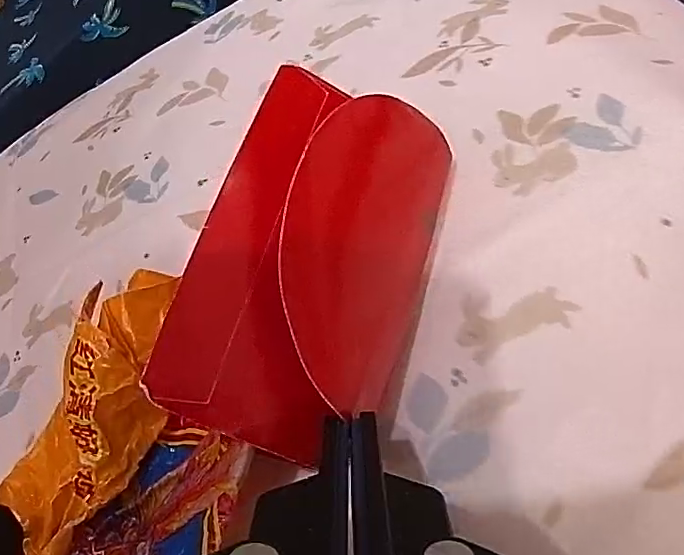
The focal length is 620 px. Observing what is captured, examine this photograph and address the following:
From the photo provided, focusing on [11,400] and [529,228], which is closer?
[529,228]

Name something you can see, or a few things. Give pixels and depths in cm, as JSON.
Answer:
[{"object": "bag", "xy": [96, 431], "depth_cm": 14.2}, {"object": "flat red envelope", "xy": [305, 263], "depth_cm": 13.3}]

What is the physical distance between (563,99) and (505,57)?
3.1 cm

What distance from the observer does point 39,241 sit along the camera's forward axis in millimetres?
242

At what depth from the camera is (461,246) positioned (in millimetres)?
162

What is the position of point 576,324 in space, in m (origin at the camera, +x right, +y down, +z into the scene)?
(0.055, 0.011, 0.138)

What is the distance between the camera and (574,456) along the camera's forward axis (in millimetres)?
122

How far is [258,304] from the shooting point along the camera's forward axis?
128 mm

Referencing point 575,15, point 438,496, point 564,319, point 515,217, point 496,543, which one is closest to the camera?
point 438,496

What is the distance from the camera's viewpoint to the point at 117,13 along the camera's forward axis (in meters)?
0.48

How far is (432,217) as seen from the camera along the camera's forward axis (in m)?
0.16

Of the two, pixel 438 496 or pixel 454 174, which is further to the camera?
pixel 454 174

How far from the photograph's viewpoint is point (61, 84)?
0.47m

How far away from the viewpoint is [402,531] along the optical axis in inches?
3.39

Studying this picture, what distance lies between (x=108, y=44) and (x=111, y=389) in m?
0.43

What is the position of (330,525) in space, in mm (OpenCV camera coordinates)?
(-2, 37, 88)
